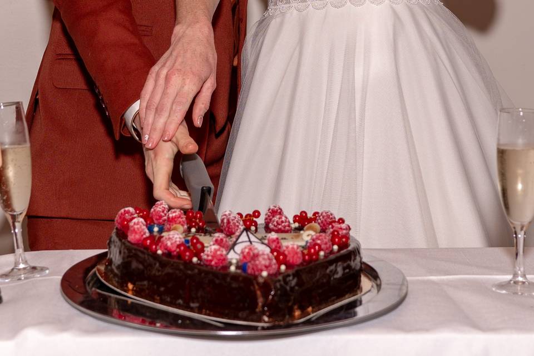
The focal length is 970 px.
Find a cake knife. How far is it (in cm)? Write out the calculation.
Location: (199, 187)
Opposite edges: (187, 154), (214, 229)
Apparent span = sqrt((214 - 187)^2 + (229 - 154)^2) = 80 px
Actual span: about 9.7 cm
Depth = focal length * actual span / apparent span = 970 * 9.7 / 80 = 117.6 cm
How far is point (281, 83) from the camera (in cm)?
172.4
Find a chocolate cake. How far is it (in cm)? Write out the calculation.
Location: (236, 277)
Opposite edges: (107, 263), (358, 275)
Apparent span = sqrt((358 - 107)^2 + (275 - 263)^2) = 251 px
Actual span: about 24.6 cm
Depth = focal length * actual span / apparent span = 970 * 24.6 / 251 = 95.1 cm
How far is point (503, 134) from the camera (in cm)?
99.8
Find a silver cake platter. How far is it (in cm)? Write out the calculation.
Location: (194, 324)
Opposite edges: (72, 305), (405, 296)
Apparent span = sqrt((405 - 72)^2 + (305 - 296)^2) = 333 px
Actual span: about 31.9 cm
Depth = focal length * actual span / apparent span = 970 * 31.9 / 333 = 92.9 cm
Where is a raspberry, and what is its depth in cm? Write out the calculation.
Location: (262, 264)
Opposite edges: (246, 267), (276, 261)
Apparent span = sqrt((276 - 246)^2 + (267 - 261)^2) = 31 px
Actual span: about 2.8 cm
Depth = focal length * actual span / apparent span = 970 * 2.8 / 31 = 87.6 cm
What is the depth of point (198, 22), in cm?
159.9
